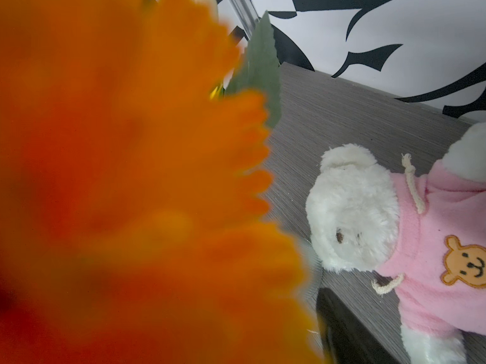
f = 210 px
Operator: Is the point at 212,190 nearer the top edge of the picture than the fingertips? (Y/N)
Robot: Y
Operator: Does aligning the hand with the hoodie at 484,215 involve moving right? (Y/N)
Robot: Y
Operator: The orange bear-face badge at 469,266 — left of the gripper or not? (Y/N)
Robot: N
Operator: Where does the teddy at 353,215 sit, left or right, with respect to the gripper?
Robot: right
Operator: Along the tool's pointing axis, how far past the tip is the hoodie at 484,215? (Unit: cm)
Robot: 7.4 cm
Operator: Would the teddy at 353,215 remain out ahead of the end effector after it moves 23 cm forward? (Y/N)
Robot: N
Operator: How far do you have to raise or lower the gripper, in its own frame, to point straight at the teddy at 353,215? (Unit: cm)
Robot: down by 3.6 cm
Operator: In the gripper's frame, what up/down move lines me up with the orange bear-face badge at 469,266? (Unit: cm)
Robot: down by 4.5 cm
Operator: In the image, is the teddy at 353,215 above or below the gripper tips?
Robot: above
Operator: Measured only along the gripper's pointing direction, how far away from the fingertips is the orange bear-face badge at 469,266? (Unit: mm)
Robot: 59 mm
